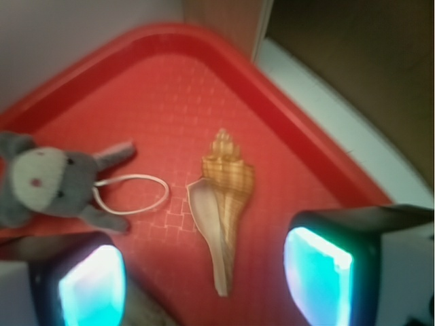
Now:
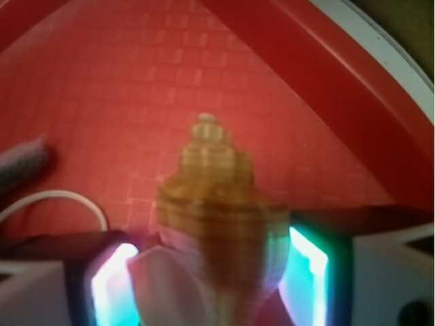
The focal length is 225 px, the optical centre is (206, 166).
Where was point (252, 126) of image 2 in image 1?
[237, 137]
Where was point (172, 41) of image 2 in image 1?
[195, 91]
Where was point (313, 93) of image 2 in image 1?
[268, 120]
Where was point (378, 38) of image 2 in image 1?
[312, 86]
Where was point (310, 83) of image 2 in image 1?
[266, 115]
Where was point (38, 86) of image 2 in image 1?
[122, 114]
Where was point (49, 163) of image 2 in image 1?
[132, 154]
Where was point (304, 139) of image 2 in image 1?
[264, 143]
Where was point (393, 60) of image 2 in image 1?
[320, 98]
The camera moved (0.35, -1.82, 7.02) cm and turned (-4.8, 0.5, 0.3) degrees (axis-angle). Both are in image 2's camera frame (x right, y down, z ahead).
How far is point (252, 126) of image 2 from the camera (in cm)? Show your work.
Same point in image 1: (237, 137)
Lens distortion: small
Corrected for the turn = (237, 137) rotated by (4.8, -0.5, -0.3) degrees = (235, 117)
Shift in x = 235 - 252 = -17 px
Pixels from centre = 235 - 206 = 29 px
Depth = (focal length * move right - pixels from centre * move ahead) / shift = (225 * 0.35 - 29 * 7.02) / (-17) = (78.75 - 203.58) / (-17) = -124.83 / (-17) = 7.3 cm
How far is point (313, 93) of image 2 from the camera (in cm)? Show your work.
Same point in image 1: (268, 120)
Lens distortion: small
Corrected for the turn = (268, 120) rotated by (4.8, -0.5, -0.3) degrees = (267, 100)
Shift in x = 267 - 313 = -46 px
Pixels from centre = 267 - 206 = 61 px
Depth = (focal length * move right - pixels from centre * move ahead) / shift = (225 * 0.35 - 61 * 7.02) / (-46) = (78.75 - 428.22) / (-46) = -349.47 / (-46) = 7.6 cm
